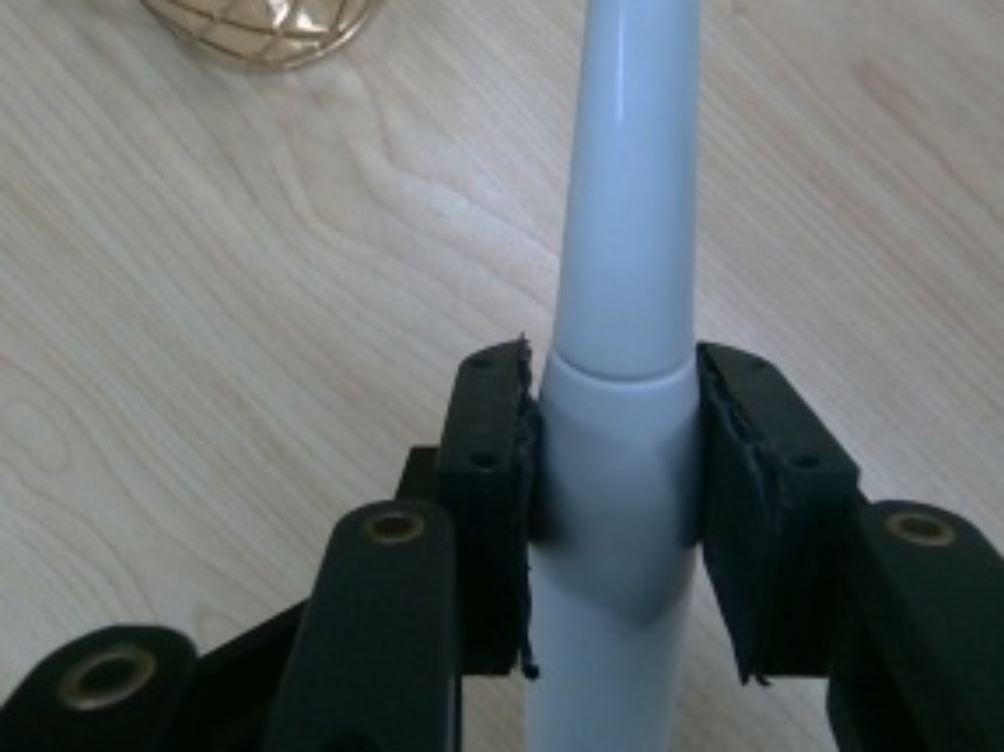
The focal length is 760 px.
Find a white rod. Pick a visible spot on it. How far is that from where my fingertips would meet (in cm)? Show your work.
Where the fingertips would meet: at (604, 400), depth ≈ 11.2 cm
White rod: at (620, 396), depth ≈ 8.4 cm
Forward = object depth - fingertip depth = 8.4 - 11.2 = -2.8 cm
Right of the fingertips ≈ 0.0 cm
Down from the fingertips ≈ -0.2 cm
Distance = √(forward² + right² + down²) = √((-2.8)² + 0.0² + (-0.2)²) = 2.8 cm
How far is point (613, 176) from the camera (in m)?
0.079
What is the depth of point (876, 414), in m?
0.191
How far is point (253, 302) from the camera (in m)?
0.204
